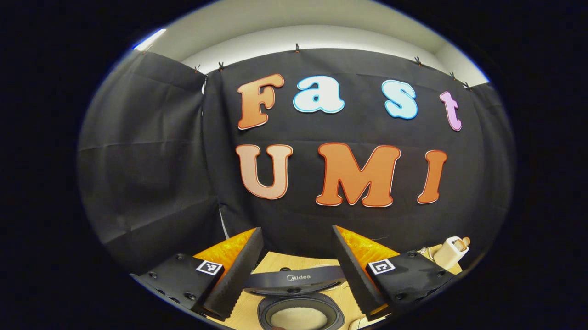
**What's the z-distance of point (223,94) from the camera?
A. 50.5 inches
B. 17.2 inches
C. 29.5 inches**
C.

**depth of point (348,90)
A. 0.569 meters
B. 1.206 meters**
A.

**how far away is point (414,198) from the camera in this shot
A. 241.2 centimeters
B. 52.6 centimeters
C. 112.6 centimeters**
B.

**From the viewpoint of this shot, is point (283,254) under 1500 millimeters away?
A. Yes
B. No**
A.

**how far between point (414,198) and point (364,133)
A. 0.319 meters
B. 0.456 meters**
B.

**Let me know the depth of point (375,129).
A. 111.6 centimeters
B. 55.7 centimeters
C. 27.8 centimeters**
B.

